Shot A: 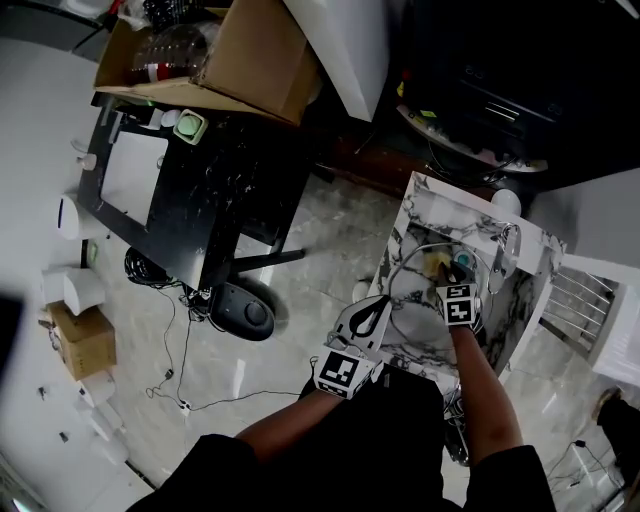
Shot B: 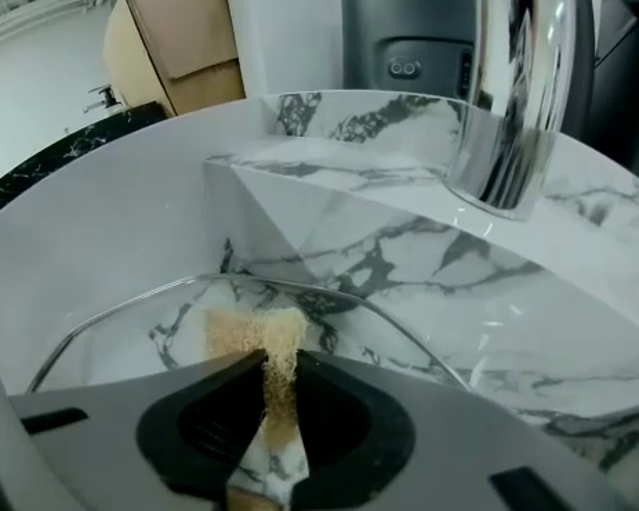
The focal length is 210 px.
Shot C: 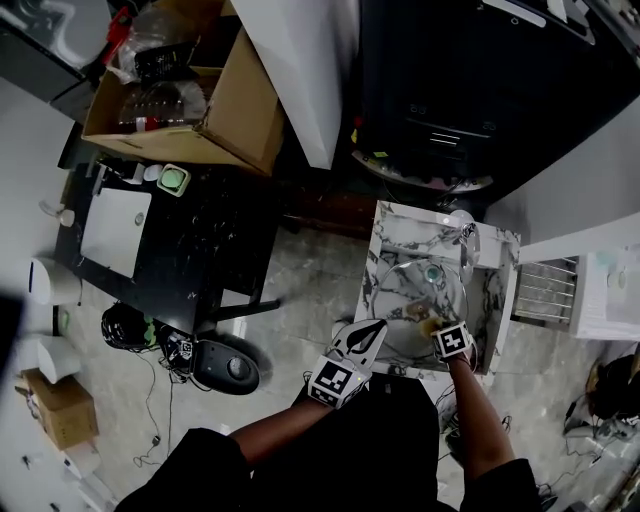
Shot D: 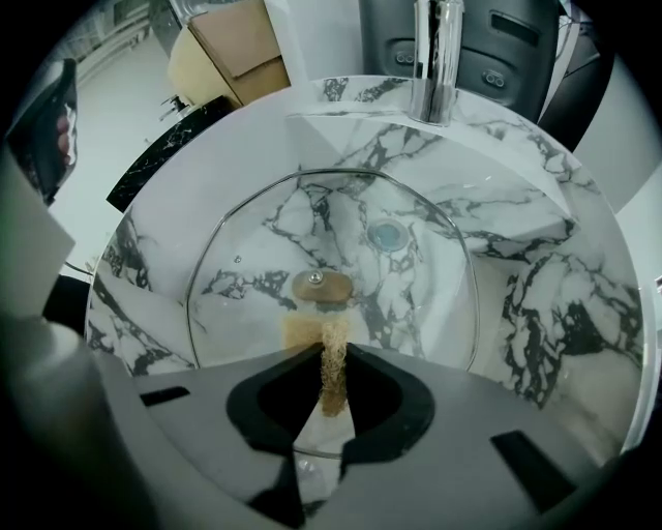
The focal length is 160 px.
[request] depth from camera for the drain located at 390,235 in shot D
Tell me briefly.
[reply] 212 mm or so.
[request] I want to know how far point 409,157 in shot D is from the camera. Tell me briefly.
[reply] Depth: 140 mm.
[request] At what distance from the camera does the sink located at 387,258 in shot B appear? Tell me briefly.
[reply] Somewhere near 106 mm.
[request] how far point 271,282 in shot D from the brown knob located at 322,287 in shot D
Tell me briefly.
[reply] Around 85 mm.
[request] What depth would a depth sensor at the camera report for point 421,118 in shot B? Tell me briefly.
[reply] Close to 118 mm.
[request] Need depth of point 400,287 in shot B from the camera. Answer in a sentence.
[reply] I'd say 111 mm.
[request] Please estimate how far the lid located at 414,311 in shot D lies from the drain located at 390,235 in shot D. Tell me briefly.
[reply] Around 108 mm, point to point.
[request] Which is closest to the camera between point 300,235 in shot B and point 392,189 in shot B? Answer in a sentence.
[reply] Pretty sure it's point 392,189 in shot B.
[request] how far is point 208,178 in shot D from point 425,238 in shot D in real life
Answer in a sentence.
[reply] The distance is about 302 mm.
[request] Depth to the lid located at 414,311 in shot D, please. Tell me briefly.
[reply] About 165 mm from the camera.
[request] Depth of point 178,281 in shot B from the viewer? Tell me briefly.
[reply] Roughly 178 mm from the viewpoint.
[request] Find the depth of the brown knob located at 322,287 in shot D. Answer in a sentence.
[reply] It's 162 mm away.
